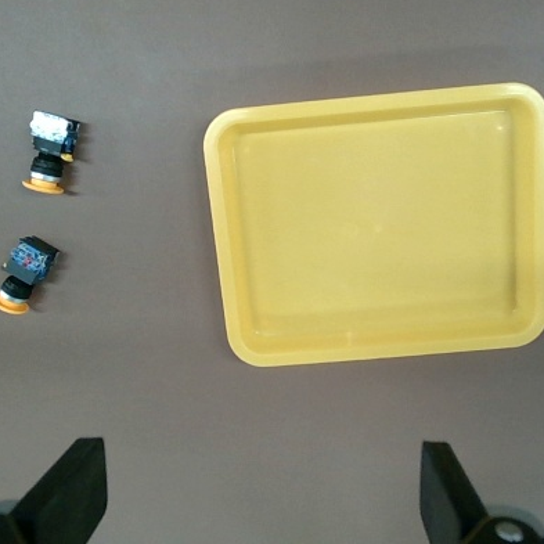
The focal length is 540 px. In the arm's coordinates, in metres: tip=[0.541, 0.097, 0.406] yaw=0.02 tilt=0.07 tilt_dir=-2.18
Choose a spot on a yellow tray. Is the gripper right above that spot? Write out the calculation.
Yellow tray: pixel (378, 220)
Going straight down, the gripper lands at: (308, 247)
Error right in the picture: about 0.074 m
Error up in the picture: about 0.027 m
Picture right, in the arm's axes = (cos(yaw), sin(yaw)) = (cos(0.02), sin(0.02)) = (1.000, 0.020)
Picture up, in the arm's axes = (-sin(yaw), cos(yaw)) = (-0.020, 1.000)
Move = error right * picture right + error up * picture up = 0.074 * (1.000, 0.020) + 0.027 * (-0.020, 1.000) = (0.073, 0.028) m
New position = tip + move = (0.541, 0.097) + (0.073, 0.028) = (0.614, 0.125) m
Length of the move = sqrt(0.073^2 + 0.028^2) = 0.078 m
Lined up (within 0.02 m)? 0.078 >= 0.02, so no
